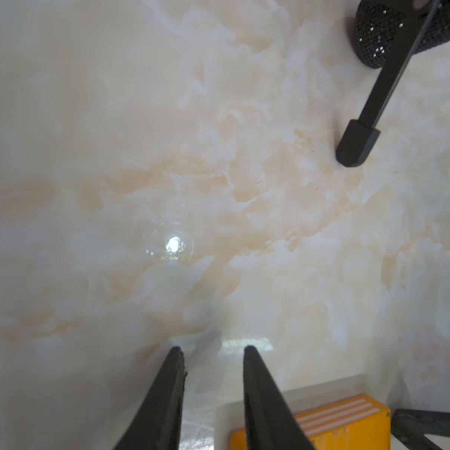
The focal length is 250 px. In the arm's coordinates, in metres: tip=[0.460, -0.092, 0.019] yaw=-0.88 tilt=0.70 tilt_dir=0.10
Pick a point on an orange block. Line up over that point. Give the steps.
Orange block: pixel (337, 424)
Spot straight below the gripper: (206, 353)
Offset right in the picture ≈ 0.059 m
Offset up in the picture ≈ -0.035 m
Picture right, in the arm's axes = (cos(yaw), sin(yaw)) = (cos(-0.88), sin(-0.88)) = (0.637, -0.771)
Picture up, in the arm's axes = (-sin(yaw), cos(yaw)) = (0.771, 0.637)
Move = offset right × picture right + offset up × picture up = 0.059 × (0.637, -0.771) + (-0.035) × (0.771, 0.637) = (0.011, -0.068) m
New position = tip + move = (0.460, -0.092) + (0.011, -0.068) = (0.471, -0.160) m
Length of the move = √(0.011² + (-0.068)²) = 0.069 m
Already lined up (within 0.02 m)? 0.069 ≥ 0.02, so no
